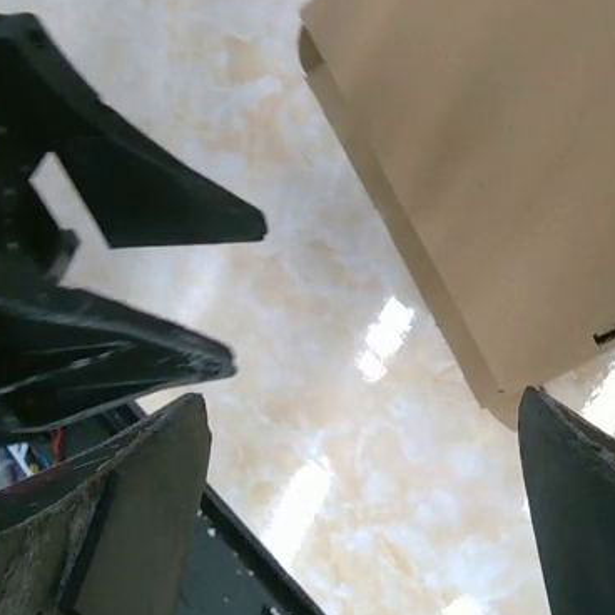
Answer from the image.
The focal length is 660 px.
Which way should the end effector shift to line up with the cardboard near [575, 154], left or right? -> right
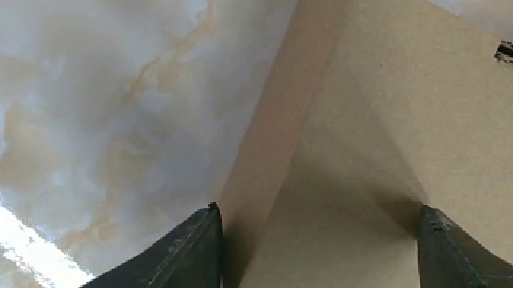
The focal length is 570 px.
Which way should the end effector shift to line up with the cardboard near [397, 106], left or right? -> right
